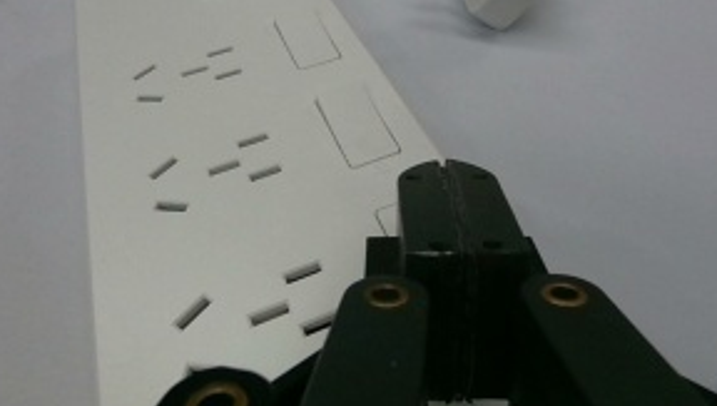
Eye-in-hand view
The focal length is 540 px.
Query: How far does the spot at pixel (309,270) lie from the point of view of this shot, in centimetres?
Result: 11.6 centimetres
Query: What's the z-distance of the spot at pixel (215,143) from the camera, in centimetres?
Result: 14.3 centimetres
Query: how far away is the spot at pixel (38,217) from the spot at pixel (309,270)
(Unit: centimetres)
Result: 9.8 centimetres
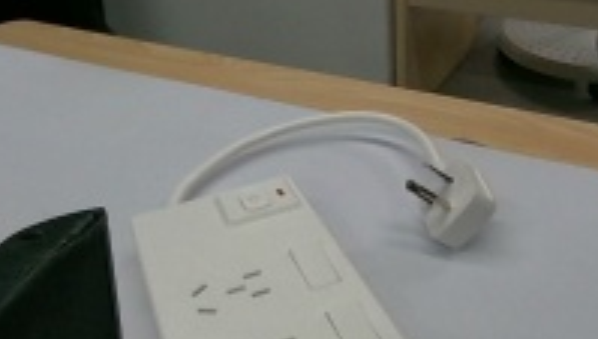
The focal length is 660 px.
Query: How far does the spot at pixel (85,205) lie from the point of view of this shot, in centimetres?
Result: 38.7 centimetres
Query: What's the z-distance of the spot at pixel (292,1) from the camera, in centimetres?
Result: 163.9 centimetres
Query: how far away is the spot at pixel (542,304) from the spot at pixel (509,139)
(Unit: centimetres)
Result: 18.5 centimetres
